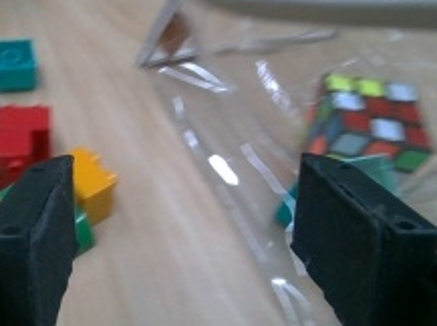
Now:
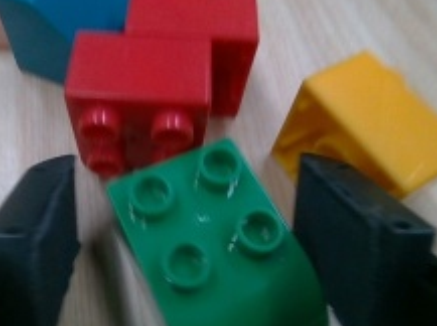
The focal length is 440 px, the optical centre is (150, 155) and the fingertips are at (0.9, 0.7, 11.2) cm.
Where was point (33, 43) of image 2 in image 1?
out of view
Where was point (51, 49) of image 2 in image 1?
out of view
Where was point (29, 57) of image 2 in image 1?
out of view
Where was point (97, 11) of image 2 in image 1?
out of view
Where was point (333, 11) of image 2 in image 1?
[101, 110]
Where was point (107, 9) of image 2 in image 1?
out of view
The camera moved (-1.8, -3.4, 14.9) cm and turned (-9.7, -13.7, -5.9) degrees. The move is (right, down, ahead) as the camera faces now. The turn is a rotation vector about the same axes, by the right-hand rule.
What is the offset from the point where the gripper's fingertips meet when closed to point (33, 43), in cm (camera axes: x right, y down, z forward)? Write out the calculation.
Same point in image 1: out of view, so can't triangulate
Estimated depth ≈ 12.2 cm
Right of the camera = (x − centre x) × depth / focal length = (33 − 150) × 12.2 / 440 = -3.2 cm
Down from the camera = (y − centre y) × depth / focal length = (43 − 155) × 12.2 / 440 = -3.1 cm
Offset = (right, down, depth) − fingertips = (-3.2, -3.1, 12.2) − (0.9, 0.7, 11.2) = (-4.1, -3.8, 1.0) cm
Between the fingers? no
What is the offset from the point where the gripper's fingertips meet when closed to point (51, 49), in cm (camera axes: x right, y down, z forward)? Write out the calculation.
Same point in image 1: out of view, so can't triangulate
Estimated depth ≈ 12.1 cm
Right of the camera = (x − centre x) × depth / focal length = (51 − 150) × 12.1 / 440 = -2.7 cm
Down from the camera = (y − centre y) × depth / focal length = (49 − 155) × 12.1 / 440 = -2.9 cm
Offset = (right, down, depth) − fingertips = (-2.7, -2.9, 12.1) − (0.9, 0.7, 11.2) = (-3.6, -3.6, 0.9) cm
Between the fingers? no
